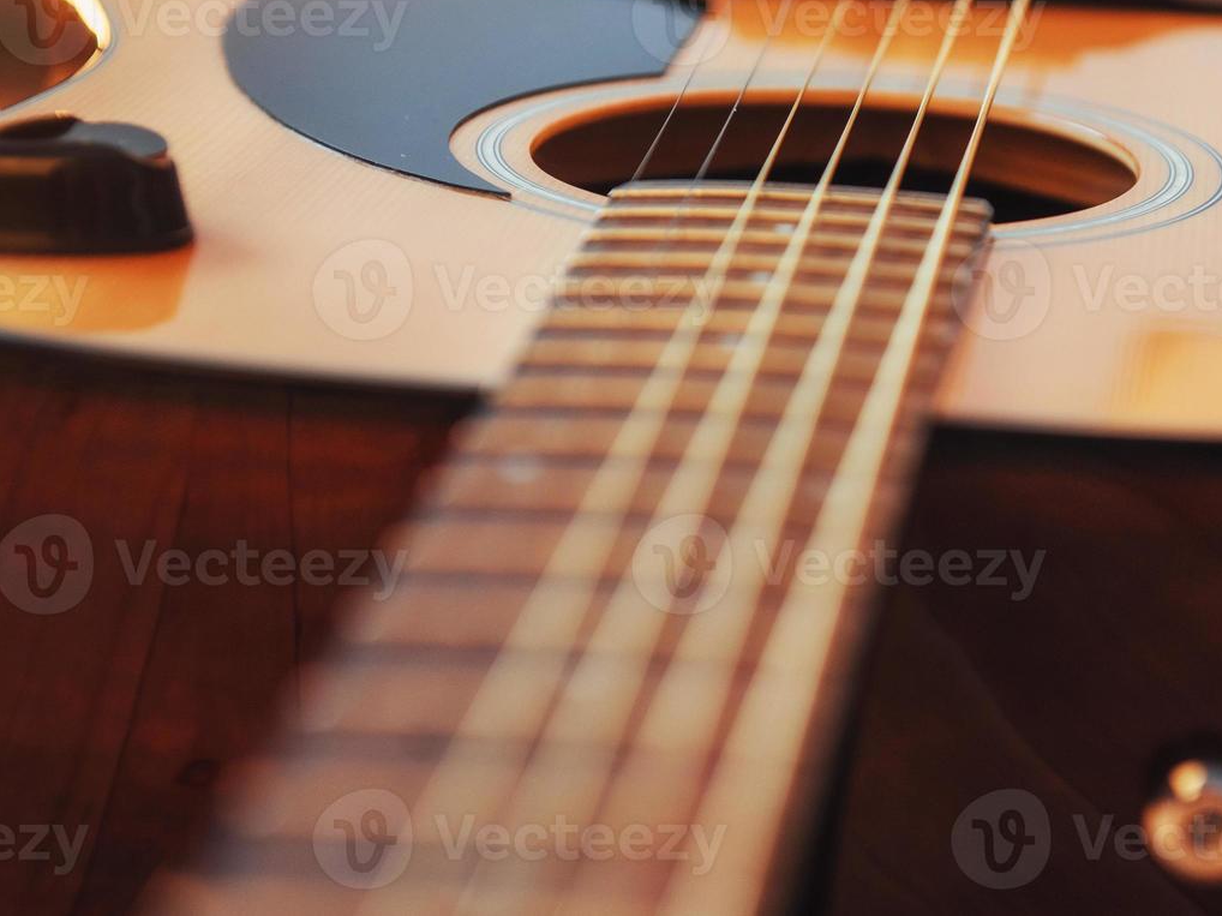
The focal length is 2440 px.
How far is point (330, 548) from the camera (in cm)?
31.2
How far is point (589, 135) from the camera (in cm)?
41.7
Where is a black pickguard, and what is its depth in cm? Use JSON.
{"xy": [436, 55], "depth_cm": 42.9}
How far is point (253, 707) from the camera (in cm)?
31.7
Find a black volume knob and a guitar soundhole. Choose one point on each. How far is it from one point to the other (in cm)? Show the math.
Black volume knob: at (55, 191), depth ~ 33.7 cm
Guitar soundhole: at (867, 157), depth ~ 43.3 cm
Gap in the image plane ~ 11.5 cm
Depth gap = 43.3 - 33.7 = 9.6 cm
Distance = sqrt(gap in the image plane**2 + depth gap**2) = sqrt(11.5**2 + 9.6**2) = 15.0 cm
